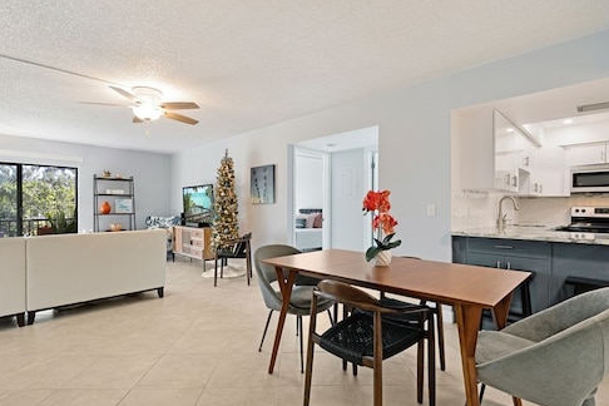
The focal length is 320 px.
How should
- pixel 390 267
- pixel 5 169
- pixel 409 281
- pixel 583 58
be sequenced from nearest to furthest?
1. pixel 409 281
2. pixel 390 267
3. pixel 583 58
4. pixel 5 169

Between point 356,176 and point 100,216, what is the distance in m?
5.63

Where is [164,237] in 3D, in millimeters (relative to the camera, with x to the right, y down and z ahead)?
(-1776, 440, 4092)

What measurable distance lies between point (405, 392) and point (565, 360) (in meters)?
1.05

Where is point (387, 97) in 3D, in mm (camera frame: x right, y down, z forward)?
(951, -1209, 3719)

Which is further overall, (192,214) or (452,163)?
(192,214)

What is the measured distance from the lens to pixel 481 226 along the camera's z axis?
3.70 meters

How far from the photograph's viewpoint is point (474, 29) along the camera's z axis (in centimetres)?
240

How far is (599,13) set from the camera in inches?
87.2

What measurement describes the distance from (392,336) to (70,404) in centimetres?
192

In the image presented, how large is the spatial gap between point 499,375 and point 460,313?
0.28 m

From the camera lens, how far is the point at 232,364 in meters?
2.36

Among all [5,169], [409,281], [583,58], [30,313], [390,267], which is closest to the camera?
[409,281]

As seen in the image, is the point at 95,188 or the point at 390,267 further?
the point at 95,188

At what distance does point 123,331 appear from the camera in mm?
2965

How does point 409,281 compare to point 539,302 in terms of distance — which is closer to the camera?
point 409,281

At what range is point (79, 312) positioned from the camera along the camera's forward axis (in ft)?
11.4

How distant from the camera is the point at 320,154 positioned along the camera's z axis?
231 inches

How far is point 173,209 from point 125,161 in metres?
1.56

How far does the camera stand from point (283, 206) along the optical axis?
5.12 meters

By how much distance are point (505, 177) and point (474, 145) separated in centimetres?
50

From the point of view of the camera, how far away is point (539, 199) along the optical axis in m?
4.97

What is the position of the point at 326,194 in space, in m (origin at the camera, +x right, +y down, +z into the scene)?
(0.41, -0.15, 6.13)
